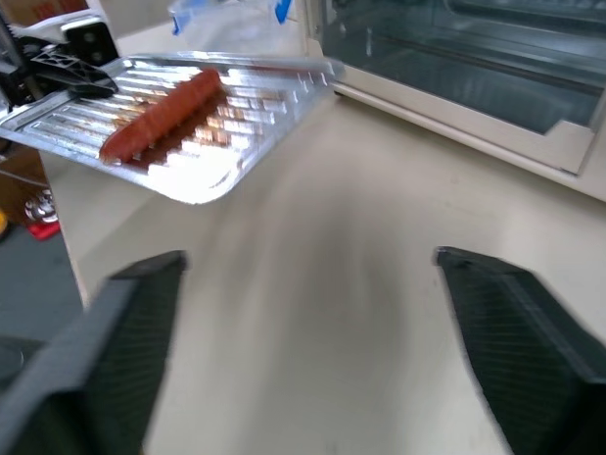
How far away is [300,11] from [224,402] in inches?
12.18

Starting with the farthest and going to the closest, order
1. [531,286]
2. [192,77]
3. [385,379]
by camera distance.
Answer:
1. [192,77]
2. [385,379]
3. [531,286]

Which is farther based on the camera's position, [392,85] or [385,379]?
[392,85]

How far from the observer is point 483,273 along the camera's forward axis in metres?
0.081

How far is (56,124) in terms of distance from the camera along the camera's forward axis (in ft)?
0.878

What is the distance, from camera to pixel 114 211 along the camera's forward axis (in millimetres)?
289

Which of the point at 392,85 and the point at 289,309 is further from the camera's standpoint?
the point at 392,85

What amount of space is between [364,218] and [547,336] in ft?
0.644

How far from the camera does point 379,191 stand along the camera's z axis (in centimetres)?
27.6

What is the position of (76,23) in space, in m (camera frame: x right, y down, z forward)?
(-0.195, -0.176, 0.327)

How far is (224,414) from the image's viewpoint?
7.25 inches

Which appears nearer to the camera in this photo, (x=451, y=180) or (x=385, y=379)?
(x=385, y=379)

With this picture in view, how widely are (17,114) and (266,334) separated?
0.809 feet

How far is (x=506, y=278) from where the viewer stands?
7.5 cm

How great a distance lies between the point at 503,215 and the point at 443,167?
0.197 ft

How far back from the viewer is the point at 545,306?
6.8cm

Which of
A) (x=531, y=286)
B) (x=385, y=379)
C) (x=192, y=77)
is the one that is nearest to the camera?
(x=531, y=286)

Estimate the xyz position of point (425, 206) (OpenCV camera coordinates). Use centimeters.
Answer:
(8.2, -1.4, 26.0)

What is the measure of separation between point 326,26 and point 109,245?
257 mm

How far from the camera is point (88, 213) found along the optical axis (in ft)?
0.946

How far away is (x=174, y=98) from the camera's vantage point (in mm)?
237

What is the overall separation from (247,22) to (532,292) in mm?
533

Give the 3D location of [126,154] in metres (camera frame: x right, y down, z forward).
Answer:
(-0.100, -0.041, 0.216)
